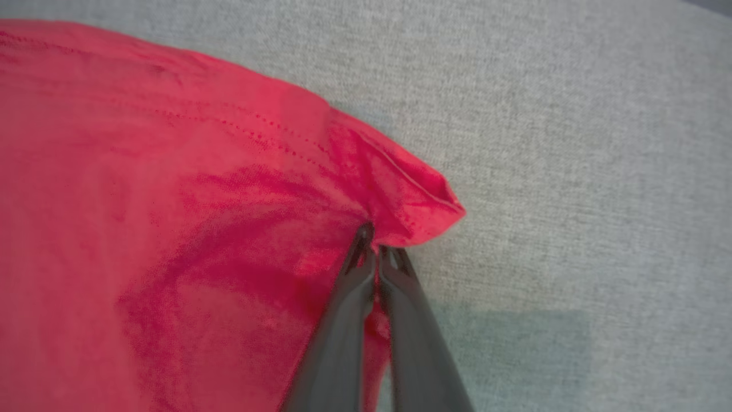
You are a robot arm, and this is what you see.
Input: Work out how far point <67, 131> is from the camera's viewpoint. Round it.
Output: 8 cm.
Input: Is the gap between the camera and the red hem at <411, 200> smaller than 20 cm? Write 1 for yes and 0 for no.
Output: 1
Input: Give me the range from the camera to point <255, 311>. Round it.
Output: 9 cm.
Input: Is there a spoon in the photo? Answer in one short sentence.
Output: No, there is no spoon in view.
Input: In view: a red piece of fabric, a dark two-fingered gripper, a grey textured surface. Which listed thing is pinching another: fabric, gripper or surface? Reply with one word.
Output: Gripper
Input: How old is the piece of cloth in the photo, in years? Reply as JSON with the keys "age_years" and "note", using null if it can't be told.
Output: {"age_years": null, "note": "The photo can't show how old the cloth is."}
